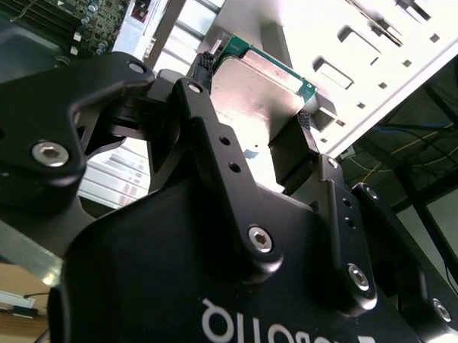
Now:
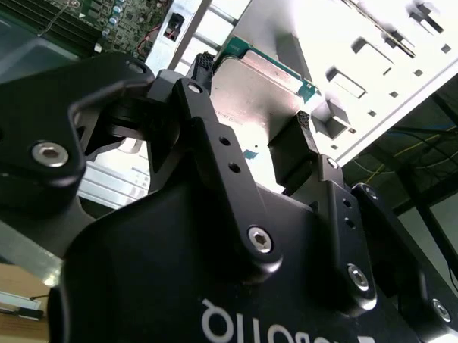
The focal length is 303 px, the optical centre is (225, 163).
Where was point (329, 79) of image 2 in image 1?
[315, 69]
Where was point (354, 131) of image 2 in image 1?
[343, 124]
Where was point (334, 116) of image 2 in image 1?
[321, 108]
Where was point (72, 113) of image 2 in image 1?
on the gripper
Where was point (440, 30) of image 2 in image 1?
[428, 18]
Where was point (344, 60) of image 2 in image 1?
[330, 50]
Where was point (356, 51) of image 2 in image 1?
[341, 40]
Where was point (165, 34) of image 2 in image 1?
[133, 15]
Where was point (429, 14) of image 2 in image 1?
[415, 1]
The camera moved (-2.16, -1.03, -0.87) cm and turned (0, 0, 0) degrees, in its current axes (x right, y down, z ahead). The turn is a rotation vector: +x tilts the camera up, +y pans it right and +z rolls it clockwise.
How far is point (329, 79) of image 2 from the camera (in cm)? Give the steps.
In image 1: (315, 69)
Lens distortion: small
Corrected for the turn = (315, 69) rotated by (0, 0, 0) degrees = (315, 69)
Shift in x = 315 − 329 = -14 px
Pixels from centre = 315 − 225 = 90 px
Depth = (focal length × move right − pixels from centre × move ahead) / shift = (303 × (-2.16) − 90 × (-0.87)) / (-14) = (-654.48 − (-78.3)) / (-14) = -576.18 / (-14) = 41.2 cm
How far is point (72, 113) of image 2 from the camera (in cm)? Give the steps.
In image 1: it moves with the camera, so can't triangulate
Estimated depth ≈ 7.6 cm
